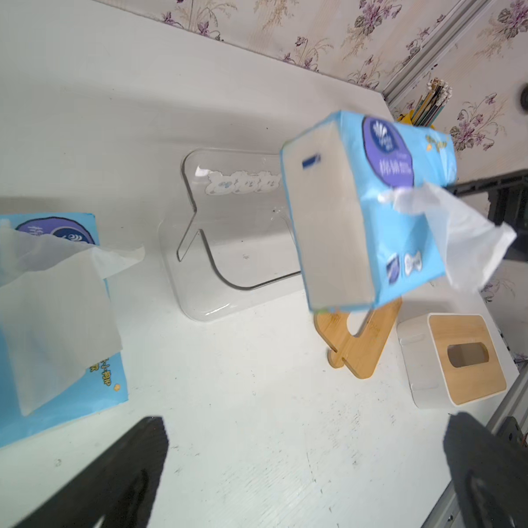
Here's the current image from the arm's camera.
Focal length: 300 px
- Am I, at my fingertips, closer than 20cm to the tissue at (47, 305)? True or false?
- true
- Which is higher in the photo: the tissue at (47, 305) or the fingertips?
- the tissue at (47, 305)
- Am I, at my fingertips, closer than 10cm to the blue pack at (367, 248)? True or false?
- true
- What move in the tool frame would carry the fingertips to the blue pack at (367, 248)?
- 2.8cm to the right, 3.1cm up, 6.2cm forward
